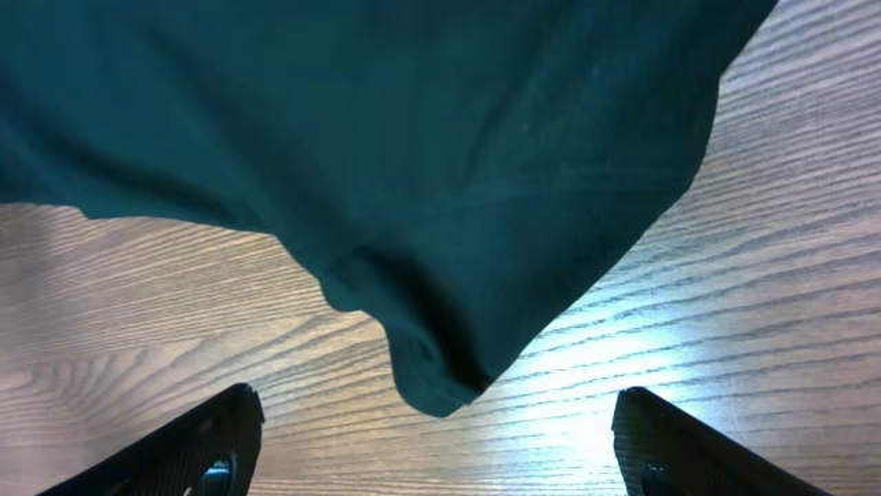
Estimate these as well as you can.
> Forward gap along the gripper's pointing direction between gripper tips and the garment seen at (457, 142)?
A: 0.064 m
B: 0.128 m
B
> Across and up/down, how far is the garment seen at (457, 142) from where the TCP is pointing?
A: right by 0.009 m and up by 0.030 m
B: right by 0.009 m and down by 0.030 m
A
